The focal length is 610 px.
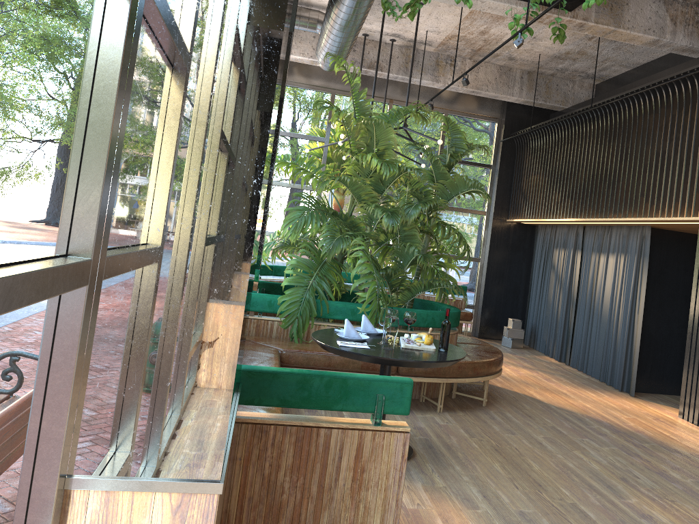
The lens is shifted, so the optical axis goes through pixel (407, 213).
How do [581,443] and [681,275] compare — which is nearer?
[581,443]

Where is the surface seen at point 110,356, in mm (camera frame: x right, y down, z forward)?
(-772, 372, 1575)

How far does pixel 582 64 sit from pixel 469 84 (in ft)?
5.65

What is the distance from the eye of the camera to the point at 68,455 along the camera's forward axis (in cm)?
154

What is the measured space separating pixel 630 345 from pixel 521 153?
395cm

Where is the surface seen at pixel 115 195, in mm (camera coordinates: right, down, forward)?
(-764, -47, 1584)

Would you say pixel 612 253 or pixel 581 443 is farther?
pixel 612 253

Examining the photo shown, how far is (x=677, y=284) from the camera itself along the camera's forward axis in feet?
24.8

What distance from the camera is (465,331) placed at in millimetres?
9779

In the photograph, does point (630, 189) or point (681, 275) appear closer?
point (630, 189)

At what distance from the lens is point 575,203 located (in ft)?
26.9

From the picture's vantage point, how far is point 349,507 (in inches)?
107

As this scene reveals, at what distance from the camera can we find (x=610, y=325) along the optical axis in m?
7.79

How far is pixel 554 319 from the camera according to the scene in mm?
9182

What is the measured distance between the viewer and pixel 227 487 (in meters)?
2.59

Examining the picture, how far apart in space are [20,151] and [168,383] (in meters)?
0.74

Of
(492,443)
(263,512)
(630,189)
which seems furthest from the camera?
(630,189)

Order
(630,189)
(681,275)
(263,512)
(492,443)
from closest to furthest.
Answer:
(263,512) < (492,443) < (630,189) < (681,275)

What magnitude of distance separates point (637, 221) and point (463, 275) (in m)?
4.08

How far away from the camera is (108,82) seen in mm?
1522

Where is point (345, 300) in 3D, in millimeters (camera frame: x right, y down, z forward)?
(-688, 975, 6791)

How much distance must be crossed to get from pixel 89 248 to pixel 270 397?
1381mm

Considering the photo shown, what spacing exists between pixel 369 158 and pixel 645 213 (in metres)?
3.11
